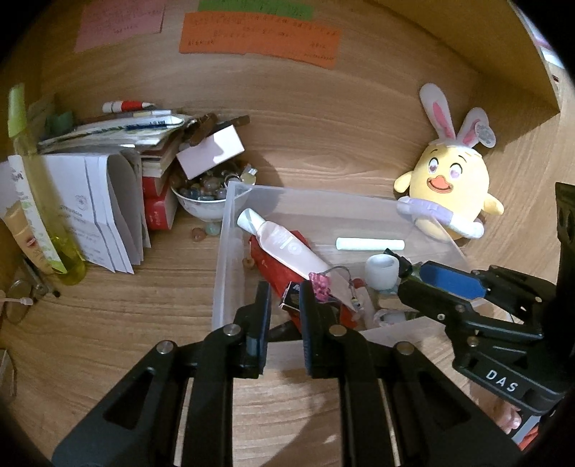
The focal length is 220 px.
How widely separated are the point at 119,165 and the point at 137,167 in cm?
3.2

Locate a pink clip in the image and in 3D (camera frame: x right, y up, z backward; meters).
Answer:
(321,284), at (0.029, -0.044, -0.182)

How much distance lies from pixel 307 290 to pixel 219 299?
0.05 m

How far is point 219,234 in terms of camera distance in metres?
0.27

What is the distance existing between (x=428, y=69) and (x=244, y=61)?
310mm

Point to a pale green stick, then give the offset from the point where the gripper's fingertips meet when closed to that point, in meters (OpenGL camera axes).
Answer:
[370,244], offset (0.110, 0.018, -0.145)

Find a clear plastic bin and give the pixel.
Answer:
[230,216]

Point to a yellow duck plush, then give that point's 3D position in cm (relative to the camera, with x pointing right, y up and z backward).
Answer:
(453, 180), at (26.2, 8.2, -26.9)

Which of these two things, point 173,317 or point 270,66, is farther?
point 270,66

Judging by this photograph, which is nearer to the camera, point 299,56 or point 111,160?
point 111,160

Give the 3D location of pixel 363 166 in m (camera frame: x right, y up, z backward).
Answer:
(0.137, 0.116, -0.366)

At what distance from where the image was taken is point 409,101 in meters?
0.29

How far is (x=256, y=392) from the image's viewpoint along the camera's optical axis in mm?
138

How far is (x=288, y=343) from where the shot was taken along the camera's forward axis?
0.343 feet

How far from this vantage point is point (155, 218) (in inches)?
8.66

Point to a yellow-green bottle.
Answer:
(40, 194)

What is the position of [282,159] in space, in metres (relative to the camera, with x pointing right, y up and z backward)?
(-0.008, 0.112, -0.327)

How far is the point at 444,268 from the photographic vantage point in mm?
136

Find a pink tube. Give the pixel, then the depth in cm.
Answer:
[284,248], 20.6 cm

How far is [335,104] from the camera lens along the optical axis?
0.929 feet

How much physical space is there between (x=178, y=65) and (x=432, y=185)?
0.41 meters

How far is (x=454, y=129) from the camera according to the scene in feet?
0.96

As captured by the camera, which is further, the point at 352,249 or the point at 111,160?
the point at 352,249
